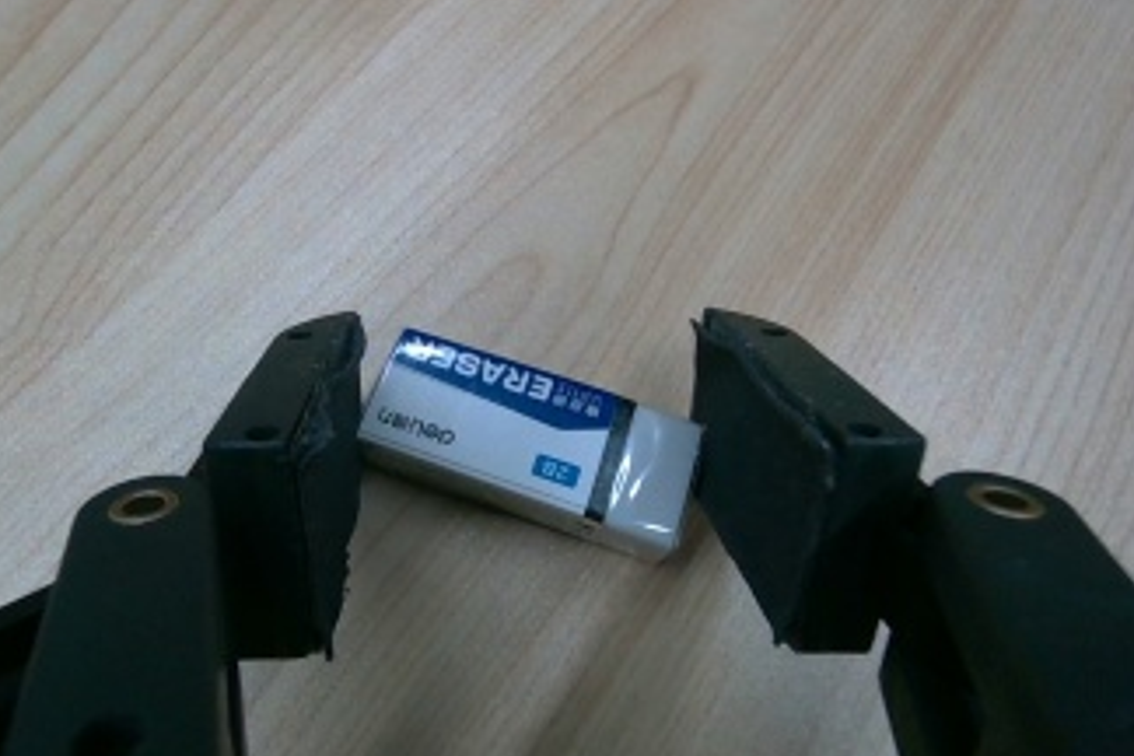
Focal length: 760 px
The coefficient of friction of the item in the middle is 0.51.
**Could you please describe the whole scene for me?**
A white and blue eraser, still in its clear wrapping, lies at an angle on a light wood-grain surface. Two black gripper jaws are positioned on either side of it, with their linkages reaching in from the lower corners. The rest of the surface in view is empty.

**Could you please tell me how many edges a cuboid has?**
A cuboid has twelve edges.

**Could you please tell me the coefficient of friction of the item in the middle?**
It is 0.51.

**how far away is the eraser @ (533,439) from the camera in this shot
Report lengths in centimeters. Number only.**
9.2

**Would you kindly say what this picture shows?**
It shows a wrapped eraser lying on a wood-grain surface between the two black jaws of a gripper.

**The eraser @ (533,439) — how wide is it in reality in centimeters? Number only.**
1.7

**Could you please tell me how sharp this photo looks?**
The photo looks a little soft and grainy, with fine details not fully crisp.

